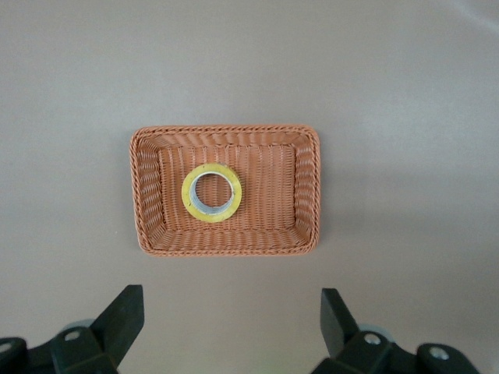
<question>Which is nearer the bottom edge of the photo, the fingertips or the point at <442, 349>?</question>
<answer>the point at <442, 349></answer>
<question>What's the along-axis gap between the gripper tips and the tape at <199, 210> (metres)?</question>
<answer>0.409</answer>
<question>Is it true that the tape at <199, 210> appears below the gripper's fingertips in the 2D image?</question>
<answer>no</answer>
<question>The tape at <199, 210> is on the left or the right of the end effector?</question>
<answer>left</answer>
